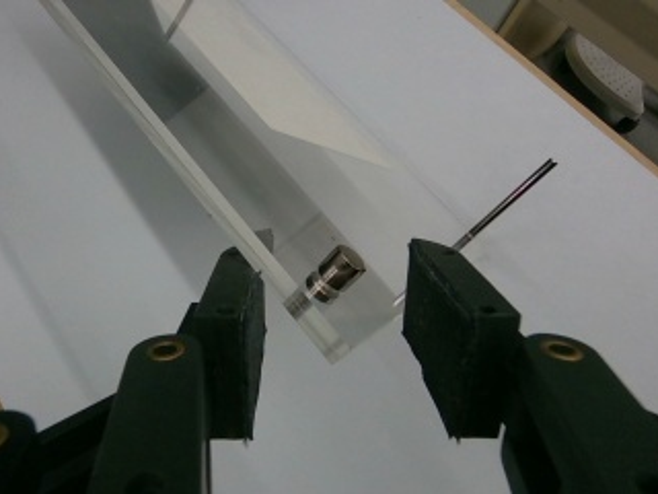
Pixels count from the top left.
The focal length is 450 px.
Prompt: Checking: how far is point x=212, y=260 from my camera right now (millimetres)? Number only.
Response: 236

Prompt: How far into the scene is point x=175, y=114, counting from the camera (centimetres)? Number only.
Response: 28.2

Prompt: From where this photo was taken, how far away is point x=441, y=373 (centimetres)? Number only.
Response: 8.6

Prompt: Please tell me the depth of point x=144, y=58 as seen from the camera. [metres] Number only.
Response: 0.298

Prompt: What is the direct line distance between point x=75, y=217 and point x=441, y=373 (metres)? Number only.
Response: 0.211

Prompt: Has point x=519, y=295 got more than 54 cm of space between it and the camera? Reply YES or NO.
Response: NO

